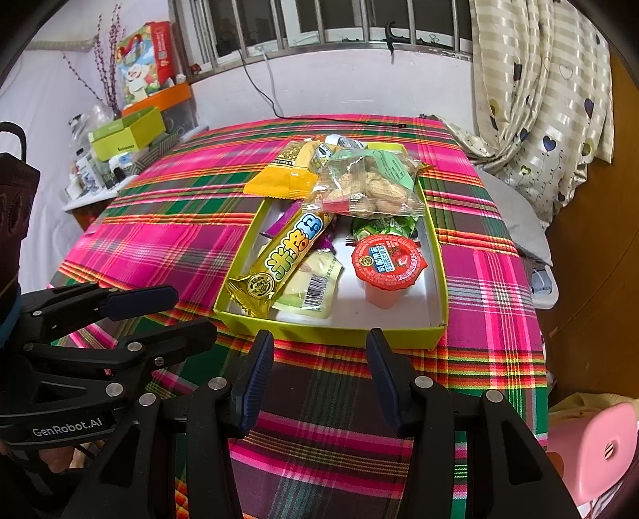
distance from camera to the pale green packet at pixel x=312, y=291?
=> Depth: 173 millimetres.
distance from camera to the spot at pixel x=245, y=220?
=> Depth: 274 millimetres.
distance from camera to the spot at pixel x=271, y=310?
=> Depth: 175 millimetres.
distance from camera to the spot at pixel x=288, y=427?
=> Depth: 131 millimetres.
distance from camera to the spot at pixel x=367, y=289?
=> Depth: 170 millimetres.
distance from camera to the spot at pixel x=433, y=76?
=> Depth: 511 millimetres.
